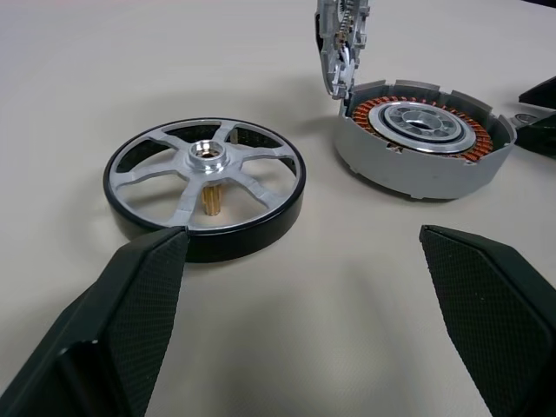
farther target (the point at (393, 133), the point at (124, 228)): The point at (393, 133).
range to the point at (87, 210): 16 cm.
3D dist the point at (124, 228) to the point at (198, 260): 3 cm.
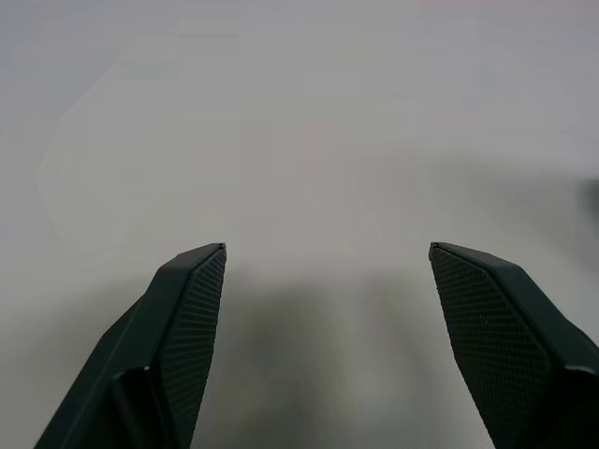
farther target (the point at (359, 311), the point at (202, 289)): The point at (359, 311).
range to the point at (529, 405): 6 cm.
3D dist the point at (359, 311) to the point at (144, 332): 7 cm.
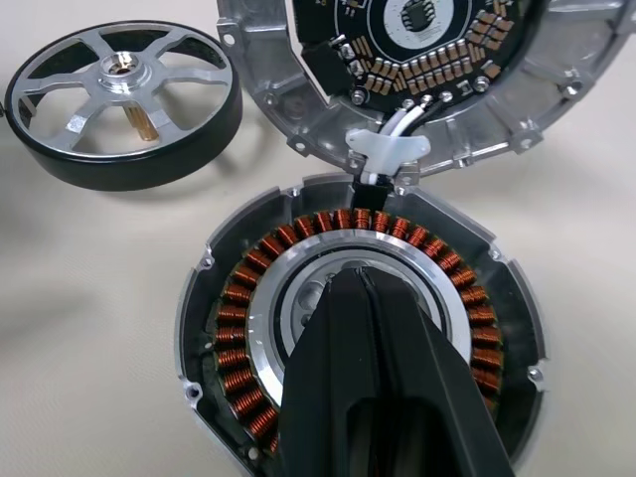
range to the point at (603, 35): 8 cm.
3D dist the point at (442, 268) to the point at (352, 36): 7 cm.
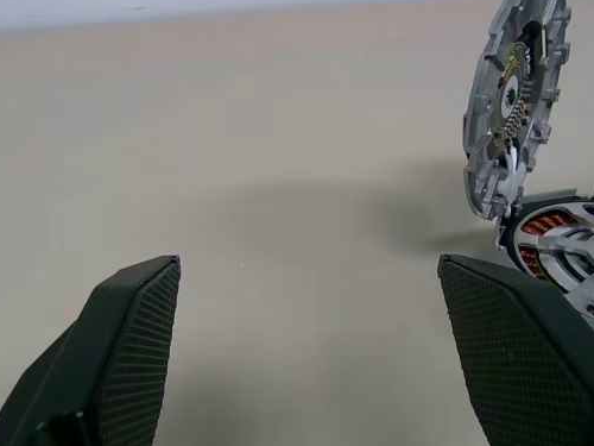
range to the point at (405, 244): 23 cm.
3D dist the point at (475, 156) to the point at (405, 244): 7 cm.
